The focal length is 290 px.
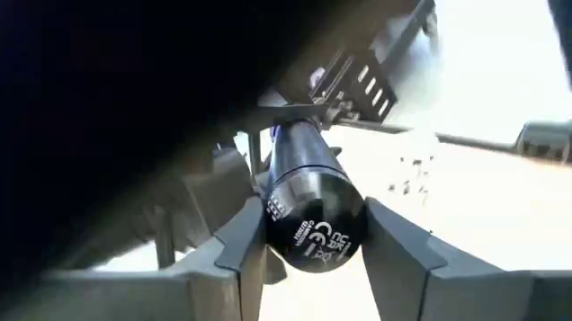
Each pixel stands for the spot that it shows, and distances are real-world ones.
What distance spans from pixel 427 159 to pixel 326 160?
15.60 inches

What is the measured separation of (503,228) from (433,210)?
3.35 inches

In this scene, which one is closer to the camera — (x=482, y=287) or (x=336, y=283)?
(x=482, y=287)

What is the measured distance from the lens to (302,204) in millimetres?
93

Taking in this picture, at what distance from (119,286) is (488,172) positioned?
46.9 centimetres

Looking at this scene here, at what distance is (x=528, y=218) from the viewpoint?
0.336 meters

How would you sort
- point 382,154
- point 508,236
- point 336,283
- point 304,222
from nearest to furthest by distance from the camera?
1. point 304,222
2. point 508,236
3. point 336,283
4. point 382,154

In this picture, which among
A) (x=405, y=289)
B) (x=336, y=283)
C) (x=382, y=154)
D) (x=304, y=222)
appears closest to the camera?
(x=405, y=289)

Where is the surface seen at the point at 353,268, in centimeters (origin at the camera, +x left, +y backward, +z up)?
(-10.4, -44.7, -16.7)

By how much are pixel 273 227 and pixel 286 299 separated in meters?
0.452

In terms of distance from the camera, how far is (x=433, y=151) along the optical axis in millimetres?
452

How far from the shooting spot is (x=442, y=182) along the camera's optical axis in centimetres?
42.9

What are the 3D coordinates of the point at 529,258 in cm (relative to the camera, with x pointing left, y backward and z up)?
(-26.8, -31.4, -10.8)

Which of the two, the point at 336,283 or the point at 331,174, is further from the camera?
the point at 336,283

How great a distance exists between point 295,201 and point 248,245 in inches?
1.03

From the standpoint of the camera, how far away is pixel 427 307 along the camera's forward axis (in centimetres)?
6.4

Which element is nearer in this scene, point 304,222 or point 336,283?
point 304,222

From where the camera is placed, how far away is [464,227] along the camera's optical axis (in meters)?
0.375

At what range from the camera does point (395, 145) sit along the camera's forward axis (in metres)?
0.519

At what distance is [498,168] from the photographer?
38.9 centimetres

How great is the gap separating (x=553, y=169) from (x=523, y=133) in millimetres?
53

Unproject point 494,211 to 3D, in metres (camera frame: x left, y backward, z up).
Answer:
(-0.264, -0.363, -0.065)

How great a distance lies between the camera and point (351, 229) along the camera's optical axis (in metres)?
0.094
